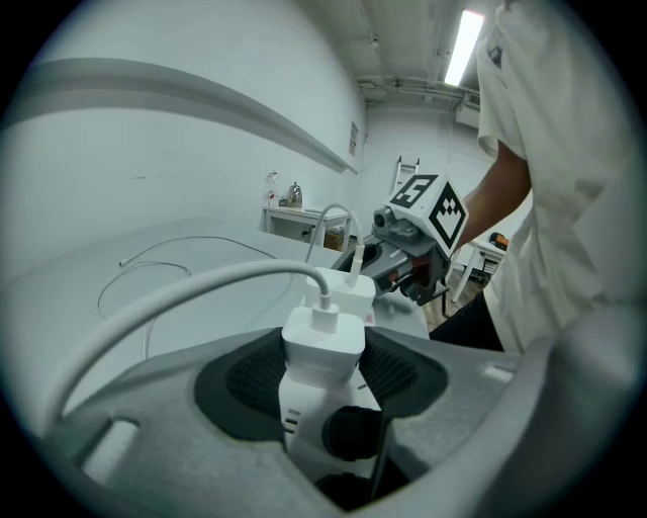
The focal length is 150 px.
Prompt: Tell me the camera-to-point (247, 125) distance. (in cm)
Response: It's roughly 81.7 cm from the lens.

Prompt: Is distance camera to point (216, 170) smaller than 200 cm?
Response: yes

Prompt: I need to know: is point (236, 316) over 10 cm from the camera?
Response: yes

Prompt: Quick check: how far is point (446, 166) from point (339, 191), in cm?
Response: Just about 230.7 cm.

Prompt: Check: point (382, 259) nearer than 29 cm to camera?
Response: yes

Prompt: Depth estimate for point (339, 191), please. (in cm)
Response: It's 263.0 cm away.

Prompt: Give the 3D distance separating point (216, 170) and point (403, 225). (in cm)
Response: The distance is about 109.2 cm.

